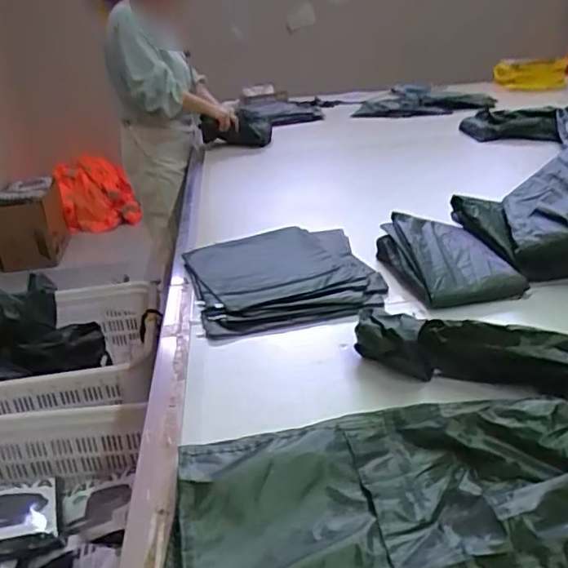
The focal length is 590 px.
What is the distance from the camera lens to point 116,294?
205.2cm

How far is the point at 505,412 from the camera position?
2.165 ft

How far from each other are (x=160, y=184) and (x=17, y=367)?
0.741 metres

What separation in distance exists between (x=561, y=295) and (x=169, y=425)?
2.255 ft

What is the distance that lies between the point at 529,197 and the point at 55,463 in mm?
1272

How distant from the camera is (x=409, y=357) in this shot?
80.3 centimetres

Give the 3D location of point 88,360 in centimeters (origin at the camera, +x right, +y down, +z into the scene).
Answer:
(-63.5, 24.8, 190.5)

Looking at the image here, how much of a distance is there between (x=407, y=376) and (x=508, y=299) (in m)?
0.282

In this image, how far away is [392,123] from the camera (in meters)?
2.317

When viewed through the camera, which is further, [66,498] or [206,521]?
[66,498]

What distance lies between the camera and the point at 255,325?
0.948 metres

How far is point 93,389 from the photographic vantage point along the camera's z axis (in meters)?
1.613

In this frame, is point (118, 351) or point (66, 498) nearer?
point (66, 498)

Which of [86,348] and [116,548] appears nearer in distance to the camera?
[116,548]

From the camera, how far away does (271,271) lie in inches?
45.99

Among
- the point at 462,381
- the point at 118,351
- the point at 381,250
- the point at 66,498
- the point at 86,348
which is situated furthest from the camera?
the point at 118,351

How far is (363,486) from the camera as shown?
616 millimetres

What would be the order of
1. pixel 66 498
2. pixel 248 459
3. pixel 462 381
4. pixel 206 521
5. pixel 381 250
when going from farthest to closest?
pixel 66 498
pixel 381 250
pixel 462 381
pixel 248 459
pixel 206 521

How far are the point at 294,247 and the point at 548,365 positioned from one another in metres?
0.606

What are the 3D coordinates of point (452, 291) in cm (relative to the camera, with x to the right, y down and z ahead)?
(27.7, 1.3, 96.4)

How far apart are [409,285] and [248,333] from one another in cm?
29.9

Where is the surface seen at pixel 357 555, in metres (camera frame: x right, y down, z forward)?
(0.068, 0.251, 0.543)

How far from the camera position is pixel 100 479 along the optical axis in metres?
1.464
